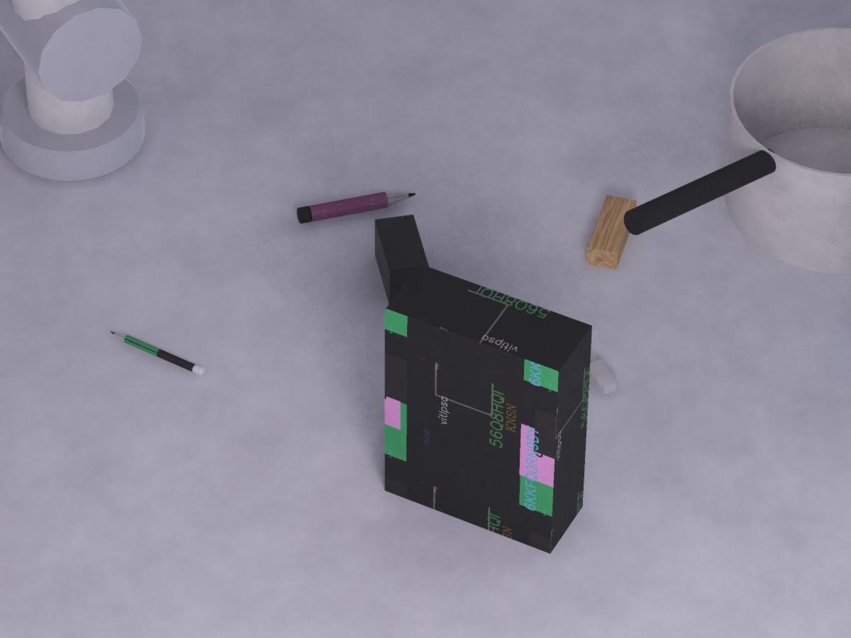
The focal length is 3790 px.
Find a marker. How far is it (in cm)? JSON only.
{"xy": [349, 206], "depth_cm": 333.4}
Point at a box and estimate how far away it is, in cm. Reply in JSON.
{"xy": [486, 407], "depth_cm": 297.3}
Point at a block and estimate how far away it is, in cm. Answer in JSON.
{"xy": [610, 233], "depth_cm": 329.9}
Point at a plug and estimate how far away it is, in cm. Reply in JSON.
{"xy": [601, 376], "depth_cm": 317.8}
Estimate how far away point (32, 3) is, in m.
3.26
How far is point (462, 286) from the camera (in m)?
2.98
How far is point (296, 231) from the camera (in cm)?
332.7
